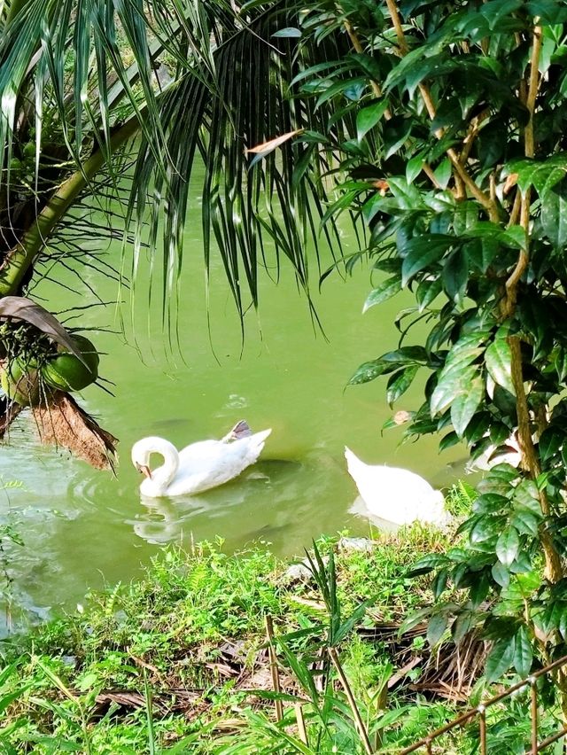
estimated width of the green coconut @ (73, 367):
20 centimetres
